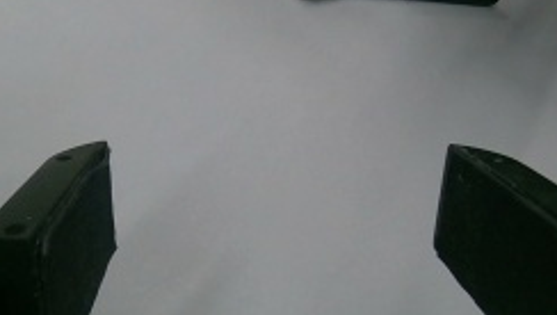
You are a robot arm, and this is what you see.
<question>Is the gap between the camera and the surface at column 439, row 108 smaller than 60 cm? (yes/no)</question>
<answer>Yes.</answer>
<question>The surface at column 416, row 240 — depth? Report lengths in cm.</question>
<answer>Roughly 22.2 cm.</answer>
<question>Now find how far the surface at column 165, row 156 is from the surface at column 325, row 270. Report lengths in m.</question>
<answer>Roughly 0.080 m.</answer>
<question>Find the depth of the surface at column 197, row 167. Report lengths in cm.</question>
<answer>Roughly 20.6 cm.</answer>
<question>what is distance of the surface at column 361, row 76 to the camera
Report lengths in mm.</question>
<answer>Roughly 274 mm.</answer>
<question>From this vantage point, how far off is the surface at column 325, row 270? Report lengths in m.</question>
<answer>Roughly 0.198 m.</answer>
